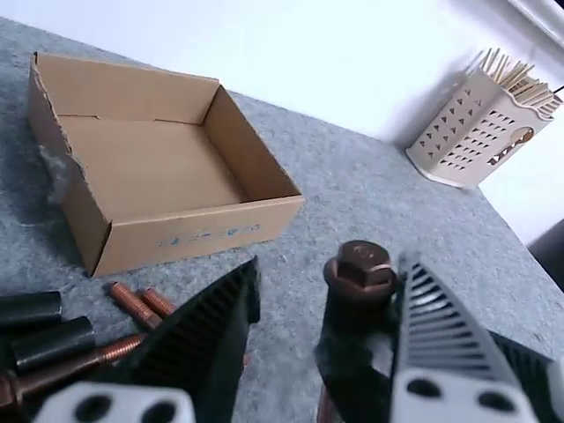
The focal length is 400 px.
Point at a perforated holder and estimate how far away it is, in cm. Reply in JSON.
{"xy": [480, 128], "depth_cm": 56.9}
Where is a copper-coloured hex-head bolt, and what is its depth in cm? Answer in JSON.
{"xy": [361, 275], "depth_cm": 11.4}
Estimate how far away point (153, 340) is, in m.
0.094
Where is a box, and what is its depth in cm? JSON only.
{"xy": [173, 180], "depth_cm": 32.2}
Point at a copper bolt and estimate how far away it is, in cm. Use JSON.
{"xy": [14, 388], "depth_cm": 16.8}
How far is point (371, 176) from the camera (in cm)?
52.4
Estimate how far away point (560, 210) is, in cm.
90.1
